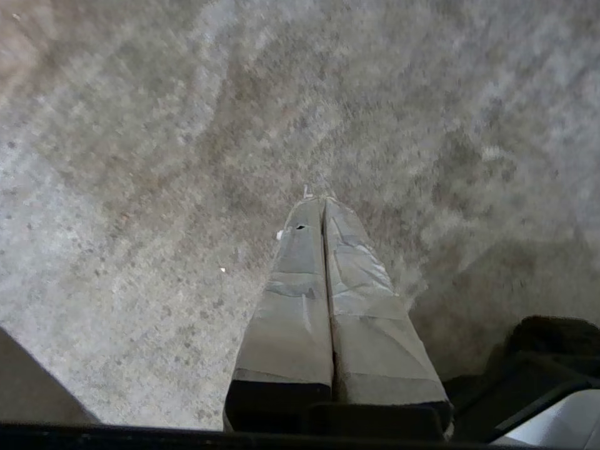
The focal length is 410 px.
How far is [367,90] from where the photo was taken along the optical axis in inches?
21.08

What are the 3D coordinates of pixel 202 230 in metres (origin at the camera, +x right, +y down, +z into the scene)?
(-0.132, 0.008, 0.540)

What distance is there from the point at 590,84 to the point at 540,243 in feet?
0.711

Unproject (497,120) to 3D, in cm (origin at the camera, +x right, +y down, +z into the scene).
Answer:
(26.0, -13.8, 54.5)

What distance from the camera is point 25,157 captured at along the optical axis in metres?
0.524

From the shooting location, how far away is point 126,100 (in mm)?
524

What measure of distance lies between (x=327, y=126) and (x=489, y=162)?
220 mm

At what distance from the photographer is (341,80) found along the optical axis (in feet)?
1.750

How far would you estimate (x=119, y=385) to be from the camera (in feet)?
1.807

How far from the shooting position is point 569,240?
0.561m

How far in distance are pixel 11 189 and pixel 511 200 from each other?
2.216 feet

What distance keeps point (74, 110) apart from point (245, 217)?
0.269m

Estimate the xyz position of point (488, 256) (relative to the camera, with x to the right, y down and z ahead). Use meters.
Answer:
(0.255, 0.043, 0.559)

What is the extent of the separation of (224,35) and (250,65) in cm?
5.1

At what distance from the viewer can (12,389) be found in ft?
1.786

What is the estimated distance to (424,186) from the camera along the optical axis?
548mm

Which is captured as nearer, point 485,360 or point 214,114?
point 214,114

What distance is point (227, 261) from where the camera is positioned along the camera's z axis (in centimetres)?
54.4

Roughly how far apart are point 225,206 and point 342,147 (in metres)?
0.174
